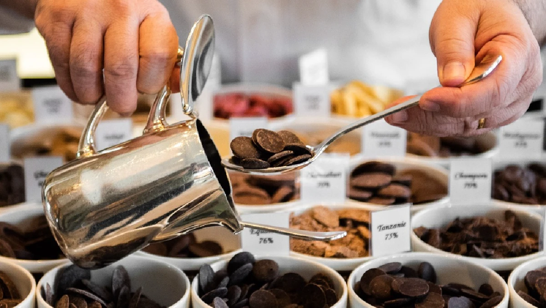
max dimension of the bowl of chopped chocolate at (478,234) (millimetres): 106
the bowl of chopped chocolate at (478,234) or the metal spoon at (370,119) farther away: bowl of chopped chocolate
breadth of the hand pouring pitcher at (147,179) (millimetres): 100
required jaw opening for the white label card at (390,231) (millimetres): 43
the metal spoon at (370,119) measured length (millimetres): 197
